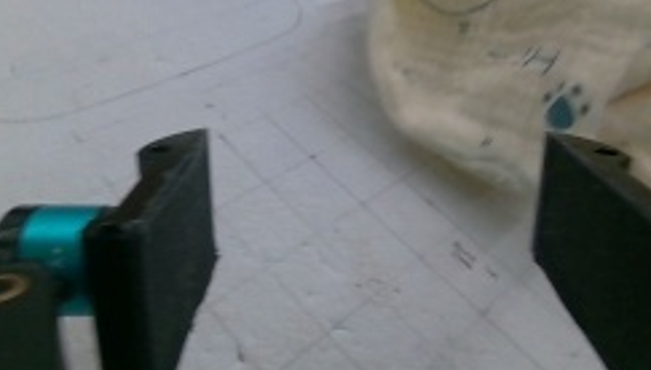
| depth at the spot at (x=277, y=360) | 14 centimetres |
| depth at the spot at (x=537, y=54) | 17 centimetres |
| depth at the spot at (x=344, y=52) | 24 centimetres |
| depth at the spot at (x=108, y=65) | 20 centimetres |
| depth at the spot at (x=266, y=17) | 24 centimetres |
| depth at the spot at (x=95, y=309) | 7 centimetres |
